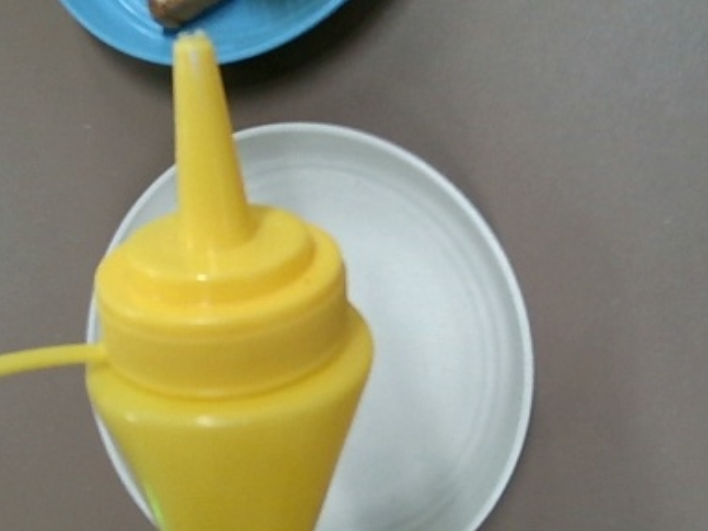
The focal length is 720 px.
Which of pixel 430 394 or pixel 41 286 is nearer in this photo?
pixel 430 394

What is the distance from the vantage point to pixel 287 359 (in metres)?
0.100

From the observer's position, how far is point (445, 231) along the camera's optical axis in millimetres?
289

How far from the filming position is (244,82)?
0.333 meters

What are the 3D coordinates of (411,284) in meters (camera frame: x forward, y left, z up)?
(0.299, -0.024, -0.008)

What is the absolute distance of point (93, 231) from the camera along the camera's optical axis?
36.0 cm

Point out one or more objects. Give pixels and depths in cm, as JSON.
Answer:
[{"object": "bottle", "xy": [233, 379], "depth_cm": 9.9}]

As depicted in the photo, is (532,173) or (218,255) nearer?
(218,255)

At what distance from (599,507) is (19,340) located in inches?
11.68

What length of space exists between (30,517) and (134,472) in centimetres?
31.6

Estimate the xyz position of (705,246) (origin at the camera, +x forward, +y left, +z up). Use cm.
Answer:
(27.1, -12.9, 0.7)

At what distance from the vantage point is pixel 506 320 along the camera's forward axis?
277 mm

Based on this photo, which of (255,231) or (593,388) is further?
(593,388)

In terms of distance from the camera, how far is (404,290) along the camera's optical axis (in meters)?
0.301

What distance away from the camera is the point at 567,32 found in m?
0.289

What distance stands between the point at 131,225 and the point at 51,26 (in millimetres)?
125

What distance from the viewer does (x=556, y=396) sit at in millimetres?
286
